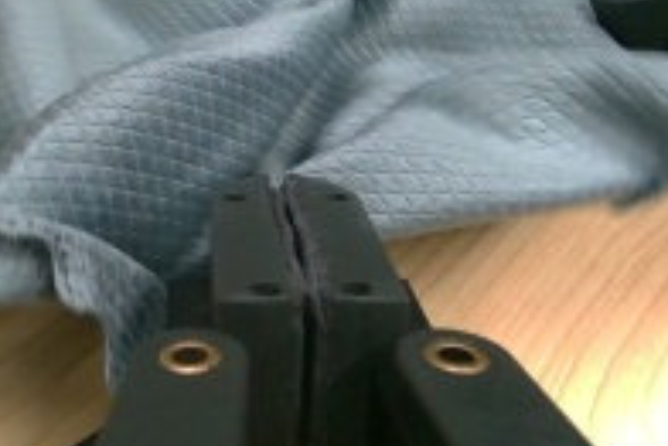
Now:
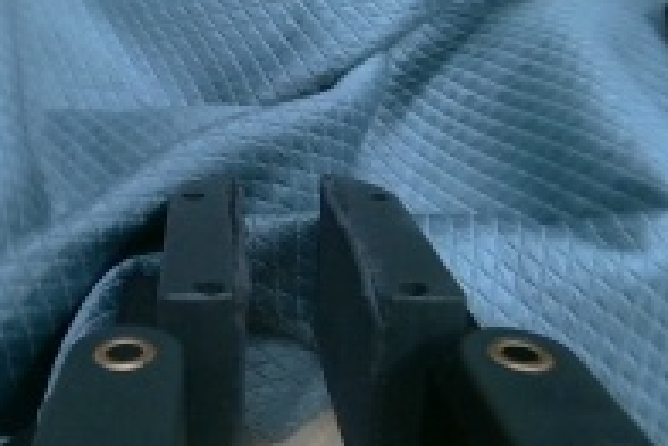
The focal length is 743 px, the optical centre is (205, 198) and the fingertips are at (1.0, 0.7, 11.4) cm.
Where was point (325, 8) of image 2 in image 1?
out of view
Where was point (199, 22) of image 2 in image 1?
out of view
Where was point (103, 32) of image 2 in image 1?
[119, 24]
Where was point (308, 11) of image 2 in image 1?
out of view
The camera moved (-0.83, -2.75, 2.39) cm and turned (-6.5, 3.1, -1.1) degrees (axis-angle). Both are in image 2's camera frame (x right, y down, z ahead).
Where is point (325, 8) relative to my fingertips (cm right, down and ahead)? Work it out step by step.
In image 1: out of view, so can't triangulate
Depth by eye ≈ 13.4 cm
Right of the camera = (x - centre x) * depth / focal length = (325 - 205) * 13.4 / 743 = 2.2 cm
Down from the camera = (y - centre y) * depth / focal length = (8 - 198) * 13.4 / 743 = -3.4 cm
Offset = (right, down, depth) - fingertips = (2.2, -3.4, 13.4) - (1.0, 0.7, 11.4) = (1.2, -4.1, 2.0) cm
Between the fingers? no
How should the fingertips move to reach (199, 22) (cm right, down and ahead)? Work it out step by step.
In image 1: out of view, so can't triangulate
Depth by eye ≈ 14.3 cm
Right of the camera = (x - centre x) * depth / focal length = (199 - 205) * 14.3 / 743 = -0.1 cm
Down from the camera = (y - centre y) * depth / focal length = (22 - 198) * 14.3 / 743 = -3.4 cm
Offset = (right, down, depth) - fingertips = (-0.1, -3.4, 14.3) - (1.0, 0.7, 11.4) = (-1.1, -4.1, 2.9) cm
Between the fingers? no
